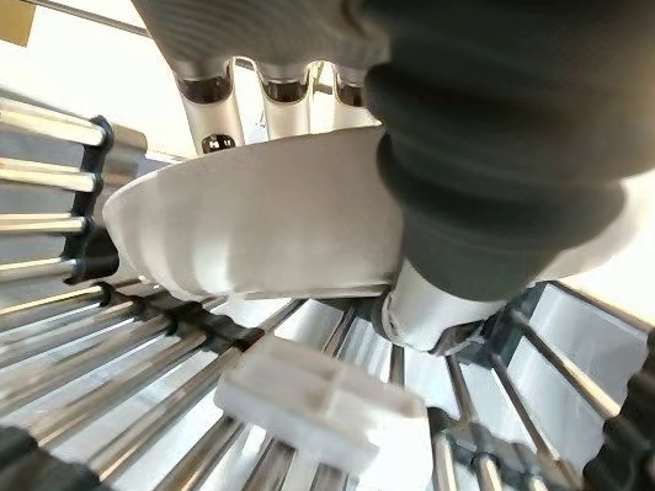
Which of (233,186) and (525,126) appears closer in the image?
(525,126)

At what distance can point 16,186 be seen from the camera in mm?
102

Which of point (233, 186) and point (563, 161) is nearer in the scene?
point (563, 161)

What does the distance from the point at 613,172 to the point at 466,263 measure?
2.6 cm

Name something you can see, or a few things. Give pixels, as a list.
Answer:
- white plastic clip [323, 410]

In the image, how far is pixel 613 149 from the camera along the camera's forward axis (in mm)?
53

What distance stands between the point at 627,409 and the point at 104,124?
18.1 centimetres

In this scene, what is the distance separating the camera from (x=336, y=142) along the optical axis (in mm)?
86

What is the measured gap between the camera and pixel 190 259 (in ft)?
0.333

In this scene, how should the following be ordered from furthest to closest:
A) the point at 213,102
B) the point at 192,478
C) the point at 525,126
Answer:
the point at 213,102, the point at 192,478, the point at 525,126

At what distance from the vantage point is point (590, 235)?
61 mm

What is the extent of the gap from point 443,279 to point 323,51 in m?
0.052

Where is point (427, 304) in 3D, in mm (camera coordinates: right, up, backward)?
(22, -13, -87)

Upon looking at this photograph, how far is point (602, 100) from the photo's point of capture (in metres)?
0.050

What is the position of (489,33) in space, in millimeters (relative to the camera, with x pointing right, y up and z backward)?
(19, 25, -48)

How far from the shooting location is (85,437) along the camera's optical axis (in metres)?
0.097

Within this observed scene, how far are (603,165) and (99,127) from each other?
13.2cm

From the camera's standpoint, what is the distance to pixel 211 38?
0.267ft
